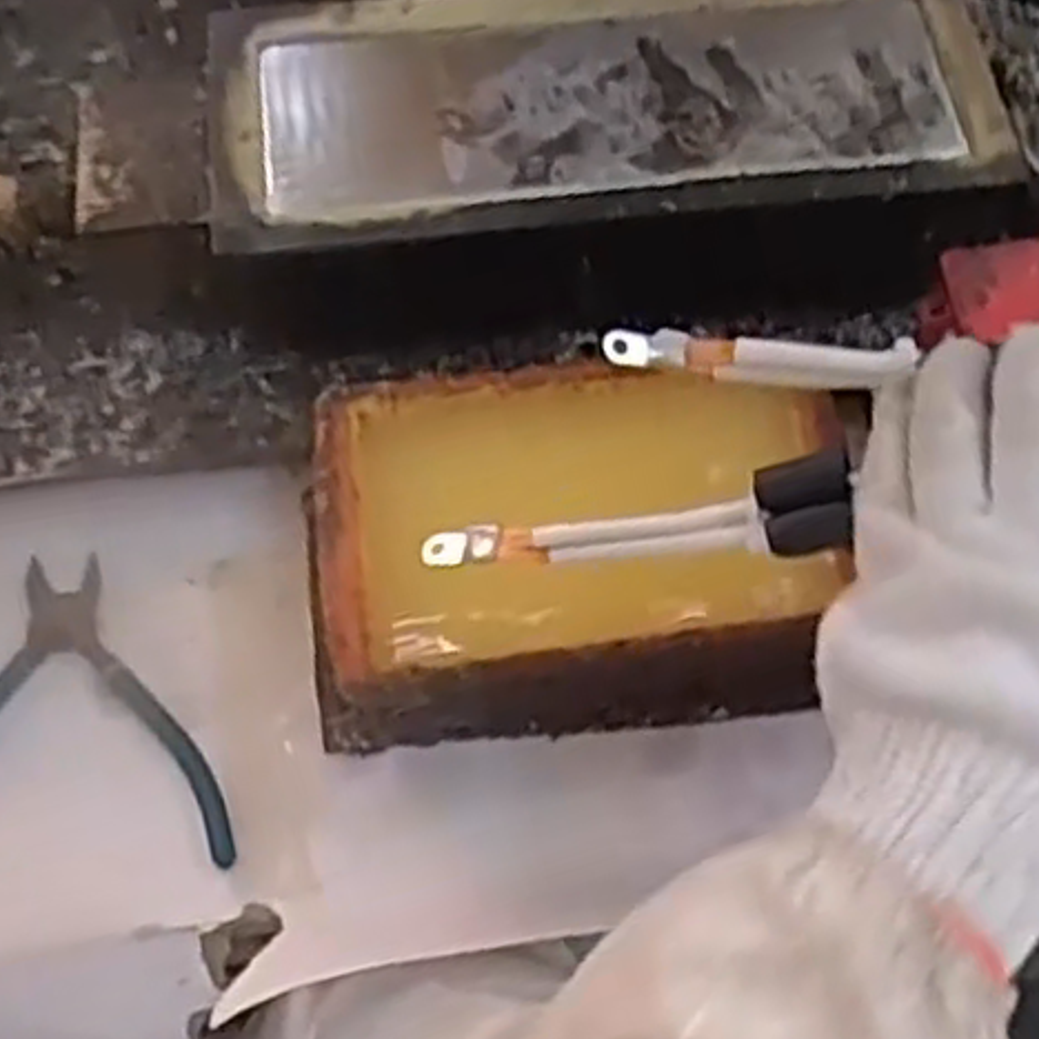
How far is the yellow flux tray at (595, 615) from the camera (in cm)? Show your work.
Opposite edges: (313, 601), (849, 558)
Actual size ~ 21.3 cm
Size in the image = sqrt((849 - 313)**2 + (601 - 558)**2) = 538 px
Focal length ~ 1430 px
Distance = focal length * actual size / size in the image = 1430 * 21.3 / 538 = 56.6 cm
